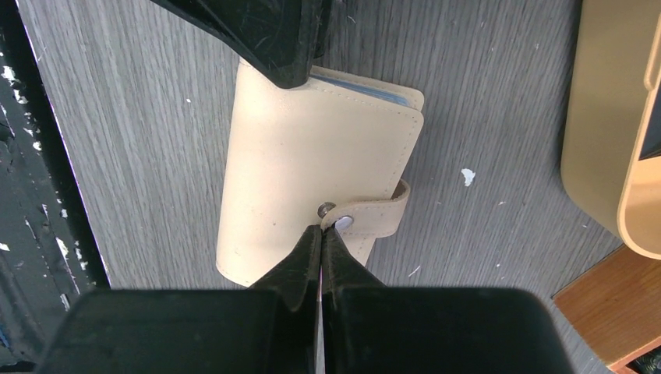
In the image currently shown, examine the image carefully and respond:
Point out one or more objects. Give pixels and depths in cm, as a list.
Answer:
- strap (375, 214): 14.2 cm
- little metal snap (325, 209): 14.3 cm
- tan wallet (297, 148): 13.2 cm

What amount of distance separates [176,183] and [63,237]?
0.232 feet

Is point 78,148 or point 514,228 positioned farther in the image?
point 514,228

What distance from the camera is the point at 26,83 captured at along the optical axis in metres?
0.137

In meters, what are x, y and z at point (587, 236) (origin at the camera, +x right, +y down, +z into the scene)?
(0.151, 0.026, 0.193)

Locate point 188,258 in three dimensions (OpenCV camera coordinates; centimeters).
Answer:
(-7.6, 3.7, 18.4)

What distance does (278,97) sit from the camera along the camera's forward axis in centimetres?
12.3

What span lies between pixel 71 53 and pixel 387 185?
0.448ft

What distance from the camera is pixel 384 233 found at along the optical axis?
150mm

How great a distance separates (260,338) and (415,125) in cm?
11.3

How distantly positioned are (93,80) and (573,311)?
0.279 meters

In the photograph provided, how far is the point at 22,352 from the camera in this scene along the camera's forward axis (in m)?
0.210

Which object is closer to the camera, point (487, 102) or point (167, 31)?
point (167, 31)

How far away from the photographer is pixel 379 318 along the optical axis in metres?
0.032

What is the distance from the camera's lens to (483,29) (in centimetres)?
13.6

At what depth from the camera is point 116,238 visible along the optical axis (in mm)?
175

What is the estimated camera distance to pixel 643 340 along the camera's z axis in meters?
0.168

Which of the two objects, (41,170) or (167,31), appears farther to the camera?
(41,170)
